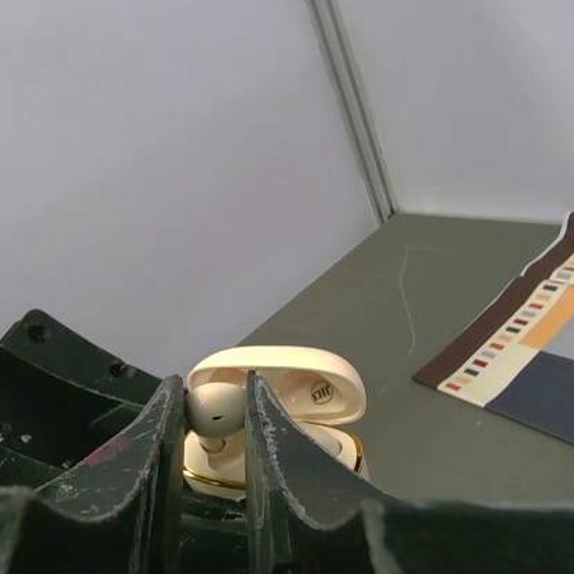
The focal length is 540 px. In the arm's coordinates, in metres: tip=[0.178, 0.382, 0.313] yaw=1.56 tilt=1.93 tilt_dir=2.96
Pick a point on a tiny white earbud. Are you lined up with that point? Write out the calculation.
Tiny white earbud: pixel (215, 404)
Where the gripper would land if lowered straight down: (218, 388)
Gap right in the image ≈ 0.000 m
Gap up in the image ≈ -0.008 m
Image right, in the arm's axes = (cos(yaw), sin(yaw)) = (cos(1.56), sin(1.56)) = (0.011, 1.000)
Image up, in the arm's axes = (-sin(yaw), cos(yaw)) = (-1.000, 0.011)
Move = gap right × image right + gap up × image up = 0.000 × (0.011, 1.000) + (-0.008) × (-1.000, 0.011) = (0.008, 0.000) m
Target = tip + move = (0.178, 0.382) + (0.008, 0.000) = (0.186, 0.382) m
Length of the move = √(0.008² + 0.000²) = 0.008 m
Lined up (within 0.02 m)? 0.008 < 0.02, so yes
